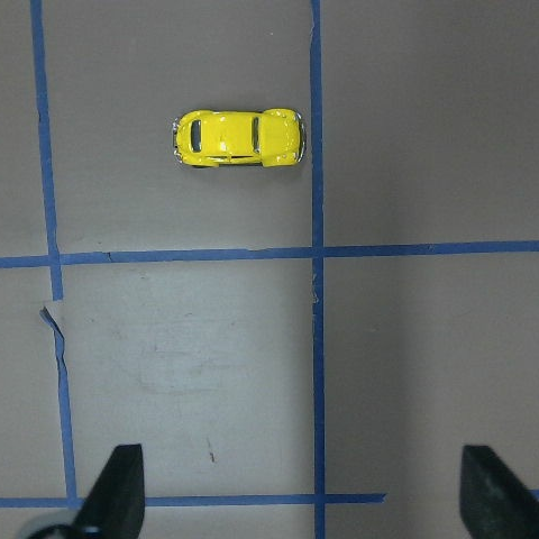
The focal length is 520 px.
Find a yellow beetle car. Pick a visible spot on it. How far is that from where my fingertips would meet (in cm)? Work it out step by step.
Where the fingertips would meet: pixel (298, 458), depth ~ 16.0 cm
Yellow beetle car: pixel (208, 137), depth ~ 42.9 cm
Ahead = object depth - fingertip depth = 42.9 - 16.0 = 26.9 cm
Right of the fingertips ~ -5.3 cm
Down from the fingertips ~ -16.8 cm
Total distance = sqrt(ahead**2 + right**2 + down**2) = sqrt(26.9**2 + (-5.3)**2 + (-16.8)**2) = 32.2 cm
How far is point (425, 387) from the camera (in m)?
0.488
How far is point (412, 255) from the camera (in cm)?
47.3
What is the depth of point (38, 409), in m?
0.498
